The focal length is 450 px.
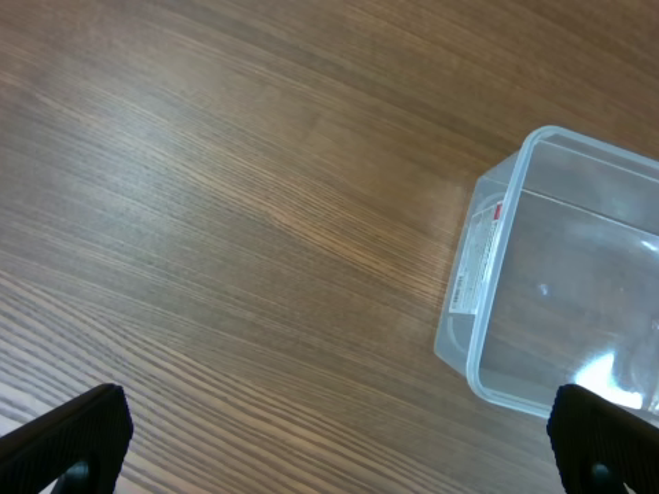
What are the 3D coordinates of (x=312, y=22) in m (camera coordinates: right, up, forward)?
(-0.014, 0.190, 0.378)

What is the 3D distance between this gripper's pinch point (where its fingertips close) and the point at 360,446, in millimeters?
289

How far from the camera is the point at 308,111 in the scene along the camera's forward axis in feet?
1.216

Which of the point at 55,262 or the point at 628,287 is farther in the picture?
the point at 628,287

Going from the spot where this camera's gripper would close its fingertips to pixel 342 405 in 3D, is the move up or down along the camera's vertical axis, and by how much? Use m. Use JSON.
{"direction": "down", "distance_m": 0.093}

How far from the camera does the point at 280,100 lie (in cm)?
36.9

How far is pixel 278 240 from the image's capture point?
35.9cm

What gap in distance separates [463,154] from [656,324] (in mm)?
236

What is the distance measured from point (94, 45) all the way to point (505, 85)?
346 mm

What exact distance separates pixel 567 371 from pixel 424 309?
0.459 feet

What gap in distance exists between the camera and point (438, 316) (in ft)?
1.213

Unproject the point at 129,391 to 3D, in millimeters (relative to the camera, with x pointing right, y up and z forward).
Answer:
(-150, -109, 338)

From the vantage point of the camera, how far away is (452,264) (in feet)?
1.230

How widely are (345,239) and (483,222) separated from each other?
11.0 centimetres

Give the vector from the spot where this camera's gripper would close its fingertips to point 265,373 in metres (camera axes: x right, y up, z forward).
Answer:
(-0.052, -0.065, 0.255)

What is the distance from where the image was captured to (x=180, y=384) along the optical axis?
342mm

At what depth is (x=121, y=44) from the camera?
358mm

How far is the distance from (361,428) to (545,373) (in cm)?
16.6

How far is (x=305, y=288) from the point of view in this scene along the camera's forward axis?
1.177 ft

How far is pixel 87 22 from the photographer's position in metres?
0.356

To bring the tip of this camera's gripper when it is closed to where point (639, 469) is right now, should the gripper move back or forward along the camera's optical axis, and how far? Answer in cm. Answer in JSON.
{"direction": "back", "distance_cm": 2.8}

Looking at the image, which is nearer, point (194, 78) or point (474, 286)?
point (474, 286)

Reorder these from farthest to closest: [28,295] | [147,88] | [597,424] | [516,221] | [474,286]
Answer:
1. [516,221]
2. [147,88]
3. [28,295]
4. [474,286]
5. [597,424]

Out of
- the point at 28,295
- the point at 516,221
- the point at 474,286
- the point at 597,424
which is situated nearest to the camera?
the point at 597,424

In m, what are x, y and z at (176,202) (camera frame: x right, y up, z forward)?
(-0.119, 0.035, 0.352)

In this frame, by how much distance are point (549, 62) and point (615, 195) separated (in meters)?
0.141

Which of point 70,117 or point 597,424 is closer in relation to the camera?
point 597,424
